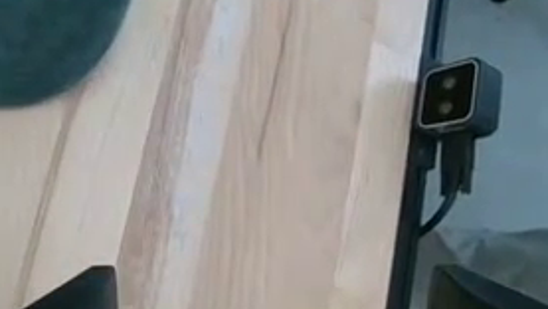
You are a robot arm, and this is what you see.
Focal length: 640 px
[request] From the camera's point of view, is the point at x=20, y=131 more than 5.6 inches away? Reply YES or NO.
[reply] YES
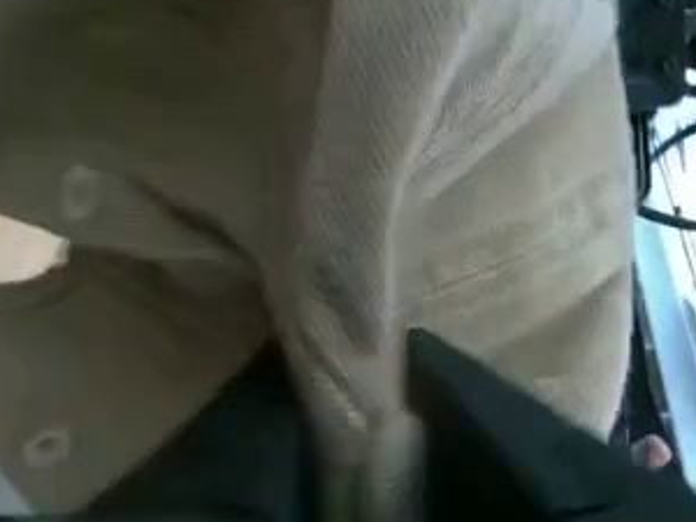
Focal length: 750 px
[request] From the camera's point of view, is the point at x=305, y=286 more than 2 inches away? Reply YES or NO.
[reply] YES
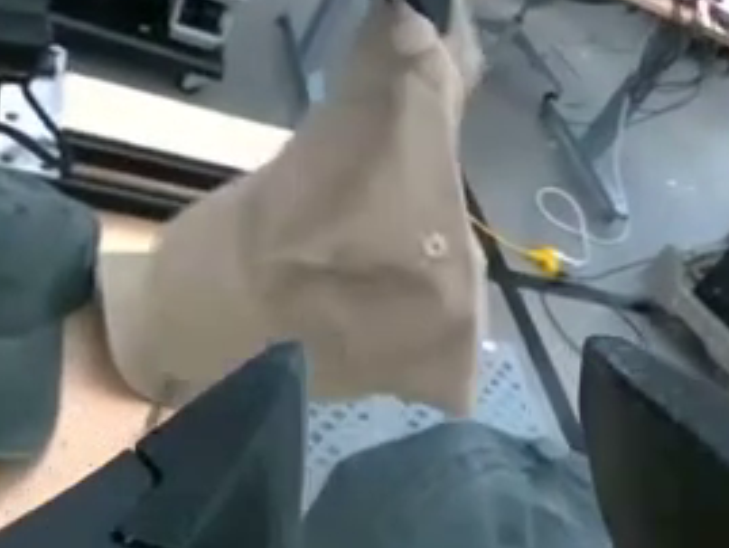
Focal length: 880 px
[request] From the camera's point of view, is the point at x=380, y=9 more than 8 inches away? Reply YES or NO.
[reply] YES
